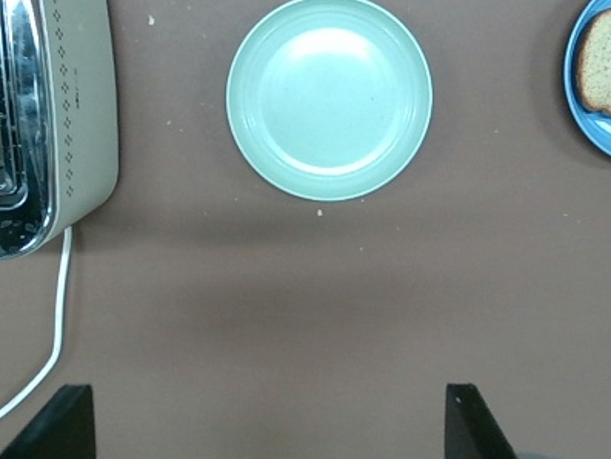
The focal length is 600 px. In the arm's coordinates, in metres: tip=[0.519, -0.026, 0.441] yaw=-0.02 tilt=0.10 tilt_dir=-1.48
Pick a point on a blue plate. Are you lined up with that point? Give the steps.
Blue plate: pixel (330, 79)
Spot straight below the gripper: (294, 151)
Error right in the image ≈ 0.036 m
Error up in the image ≈ 0.071 m
Image right, in the arm's axes = (cos(yaw), sin(yaw)) = (cos(-0.02), sin(-0.02)) = (1.000, -0.020)
Image up, in the arm's axes = (-sin(yaw), cos(yaw)) = (0.020, 1.000)
Move = error right × image right + error up × image up = 0.036 × (1.000, -0.020) + 0.071 × (0.020, 1.000) = (0.037, 0.070) m
New position = tip + move = (0.519, -0.026) + (0.037, 0.070) = (0.556, 0.044) m
Distance to move = √(0.037² + 0.070²) = 0.079 m
Lined up (within 0.02 m)? 0.079 ≥ 0.02, so no
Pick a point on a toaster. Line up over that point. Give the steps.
Toaster: pixel (8, 14)
Spot straight below the gripper: (294, 151)
Error right in the image ≈ -0.189 m
Error up in the image ≈ 0.125 m
Image right, in the arm's axes = (cos(yaw), sin(yaw)) = (cos(-0.02), sin(-0.02)) = (1.000, -0.020)
Image up, in the arm's axes = (-sin(yaw), cos(yaw)) = (0.020, 1.000)
Move = error right × image right + error up × image up = -0.189 × (1.000, -0.020) + 0.125 × (0.020, 1.000) = (-0.186, 0.129) m
New position = tip + move = (0.519, -0.026) + (-0.186, 0.129) = (0.333, 0.103) m
Distance to move = √((-0.186)² + 0.129²) = 0.226 m
Lined up before moving (within 0.02 m)? 0.226 ≥ 0.02, so no
